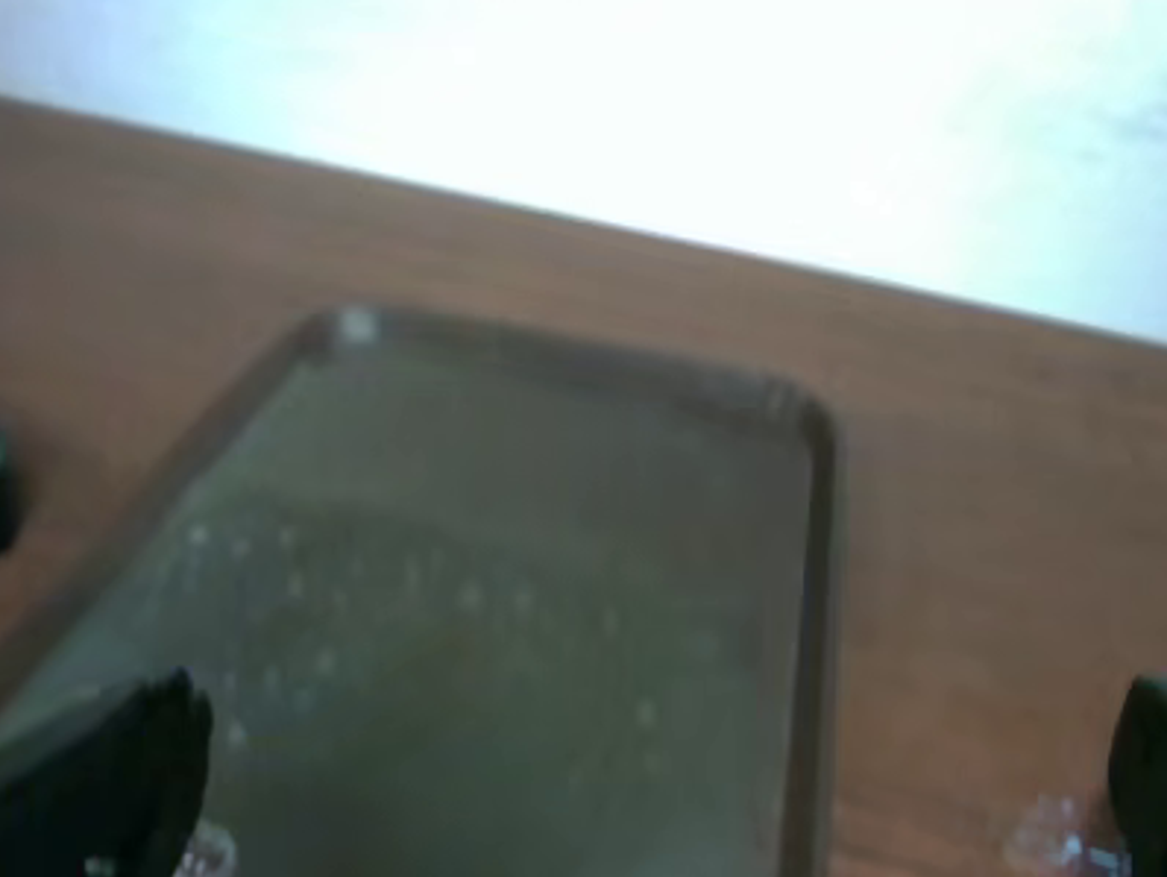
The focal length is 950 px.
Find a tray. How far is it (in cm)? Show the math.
Pixel: (485, 611)
Edges: (54, 604), (831, 604)
Apparent span = 831 - 54 = 777 px
Physical span ≈ 31.2 cm
Distance from the camera = focal length · physical span / apparent span = 950 · 31.2 / 777 = 38.1 cm
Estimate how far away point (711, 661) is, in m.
0.38
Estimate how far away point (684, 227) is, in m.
0.68
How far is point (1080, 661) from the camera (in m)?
0.40
